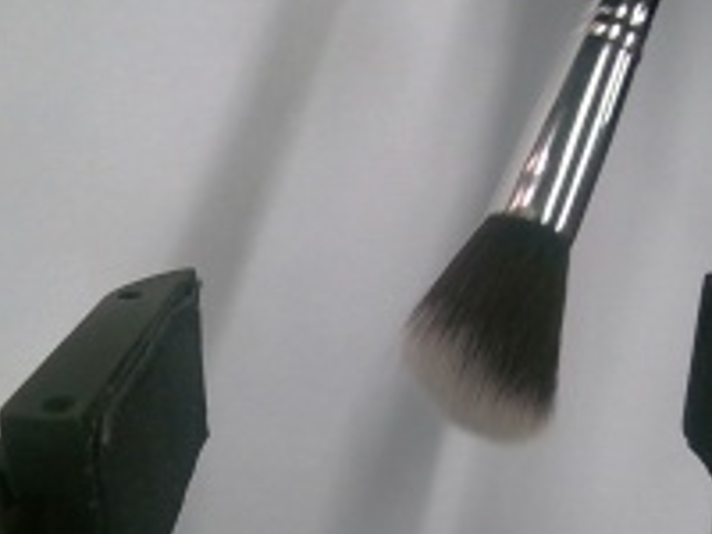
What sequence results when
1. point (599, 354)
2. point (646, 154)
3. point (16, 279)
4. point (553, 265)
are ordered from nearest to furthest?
point (553, 265), point (16, 279), point (599, 354), point (646, 154)

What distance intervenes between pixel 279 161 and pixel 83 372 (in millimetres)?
119

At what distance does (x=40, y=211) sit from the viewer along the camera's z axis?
0.543 feet

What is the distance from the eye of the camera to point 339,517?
176 mm

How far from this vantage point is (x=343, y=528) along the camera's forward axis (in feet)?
0.577

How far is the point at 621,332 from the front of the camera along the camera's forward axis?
0.219 m

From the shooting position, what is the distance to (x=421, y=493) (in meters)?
0.185

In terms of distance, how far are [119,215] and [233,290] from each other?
1.17 inches

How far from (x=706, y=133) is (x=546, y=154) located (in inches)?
5.78

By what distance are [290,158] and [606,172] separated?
0.098m

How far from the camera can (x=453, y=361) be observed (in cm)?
11.7

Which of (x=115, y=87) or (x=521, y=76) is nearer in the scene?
(x=115, y=87)

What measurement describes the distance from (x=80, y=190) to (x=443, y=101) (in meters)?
0.097

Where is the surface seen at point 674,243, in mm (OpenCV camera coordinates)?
(97, -7, 233)

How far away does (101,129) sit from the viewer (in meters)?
0.174

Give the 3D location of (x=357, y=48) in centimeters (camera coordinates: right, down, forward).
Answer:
(0.1, -5.6, 20.4)

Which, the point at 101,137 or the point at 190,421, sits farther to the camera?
the point at 101,137

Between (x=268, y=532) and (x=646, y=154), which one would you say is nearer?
(x=268, y=532)

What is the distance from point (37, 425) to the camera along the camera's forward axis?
0.068 meters

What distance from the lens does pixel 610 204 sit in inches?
8.91

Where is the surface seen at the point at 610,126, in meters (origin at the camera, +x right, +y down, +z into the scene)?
(0.043, -0.023, 0.131)

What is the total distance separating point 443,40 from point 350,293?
77mm

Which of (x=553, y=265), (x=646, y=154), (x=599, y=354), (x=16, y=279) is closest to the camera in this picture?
(x=553, y=265)
